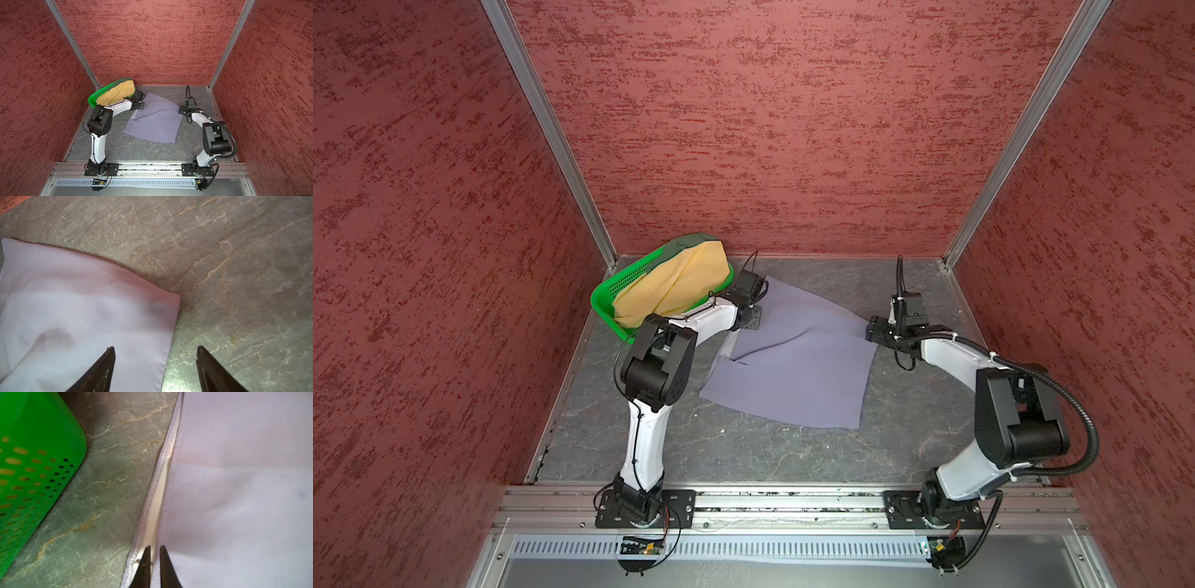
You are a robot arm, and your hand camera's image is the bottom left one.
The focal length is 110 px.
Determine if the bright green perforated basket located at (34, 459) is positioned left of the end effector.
Yep
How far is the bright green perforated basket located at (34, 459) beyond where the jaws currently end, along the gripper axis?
1.6 cm
